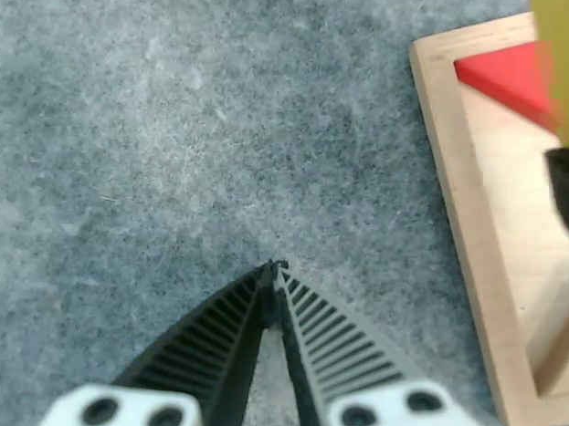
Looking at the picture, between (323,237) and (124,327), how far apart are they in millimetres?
72

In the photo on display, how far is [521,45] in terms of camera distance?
0.126 metres

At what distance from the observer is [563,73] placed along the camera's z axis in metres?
0.074

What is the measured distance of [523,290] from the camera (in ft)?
0.410

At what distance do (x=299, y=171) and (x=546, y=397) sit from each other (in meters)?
0.098

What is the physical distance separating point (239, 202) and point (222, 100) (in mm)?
36

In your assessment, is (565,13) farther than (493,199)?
No

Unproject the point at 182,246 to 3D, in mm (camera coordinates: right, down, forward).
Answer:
(-34, 11, 138)

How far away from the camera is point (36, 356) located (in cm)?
13.9

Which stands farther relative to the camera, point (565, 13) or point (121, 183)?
point (121, 183)

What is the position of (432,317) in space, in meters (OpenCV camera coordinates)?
(0.046, 0.033, 0.129)

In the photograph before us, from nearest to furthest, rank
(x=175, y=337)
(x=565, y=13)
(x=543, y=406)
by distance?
(x=565, y=13)
(x=175, y=337)
(x=543, y=406)

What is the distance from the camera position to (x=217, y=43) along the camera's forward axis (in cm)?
14.5

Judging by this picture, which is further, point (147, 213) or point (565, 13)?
point (147, 213)

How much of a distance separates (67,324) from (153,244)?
0.129 ft

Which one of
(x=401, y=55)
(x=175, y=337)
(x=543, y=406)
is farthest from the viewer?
(x=401, y=55)

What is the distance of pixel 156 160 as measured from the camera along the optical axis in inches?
5.61

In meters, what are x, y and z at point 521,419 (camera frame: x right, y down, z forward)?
(0.067, 0.058, 0.115)

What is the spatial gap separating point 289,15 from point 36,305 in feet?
0.431

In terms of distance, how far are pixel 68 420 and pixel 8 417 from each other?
0.322ft

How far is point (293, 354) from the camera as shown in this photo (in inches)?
3.78

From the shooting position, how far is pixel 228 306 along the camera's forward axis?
0.102 m

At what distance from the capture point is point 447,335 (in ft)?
0.421
